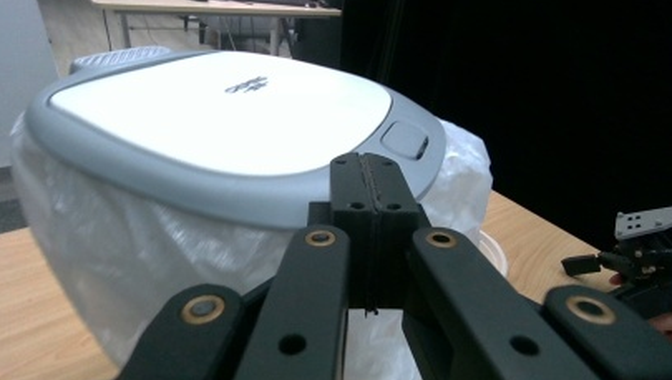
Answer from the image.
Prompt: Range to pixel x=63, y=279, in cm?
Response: Looks like 16.0cm.

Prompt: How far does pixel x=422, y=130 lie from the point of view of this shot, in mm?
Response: Pixel x=422, y=130 sits about 201mm away.

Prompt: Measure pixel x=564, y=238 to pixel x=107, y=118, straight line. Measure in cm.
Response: The distance is about 62.9cm.

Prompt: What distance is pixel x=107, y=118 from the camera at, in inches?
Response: Looks like 6.2in.

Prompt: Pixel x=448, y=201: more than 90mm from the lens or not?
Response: Yes.

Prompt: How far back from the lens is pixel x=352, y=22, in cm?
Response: It's about 163.0cm away.

